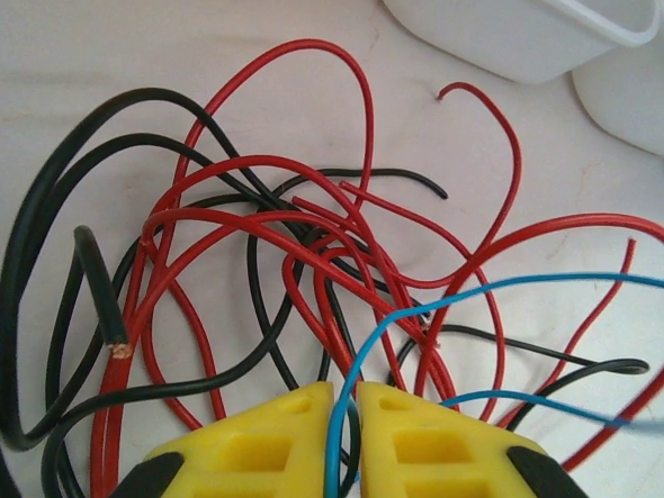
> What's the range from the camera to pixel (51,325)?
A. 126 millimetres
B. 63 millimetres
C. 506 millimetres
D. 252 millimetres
A
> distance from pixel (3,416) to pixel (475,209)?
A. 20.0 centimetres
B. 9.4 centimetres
A
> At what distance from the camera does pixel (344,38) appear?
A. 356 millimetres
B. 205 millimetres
B
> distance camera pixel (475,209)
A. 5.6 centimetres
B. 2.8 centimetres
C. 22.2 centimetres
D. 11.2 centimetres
C
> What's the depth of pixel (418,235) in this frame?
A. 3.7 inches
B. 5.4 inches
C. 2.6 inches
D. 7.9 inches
D
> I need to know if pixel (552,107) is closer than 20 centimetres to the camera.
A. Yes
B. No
B
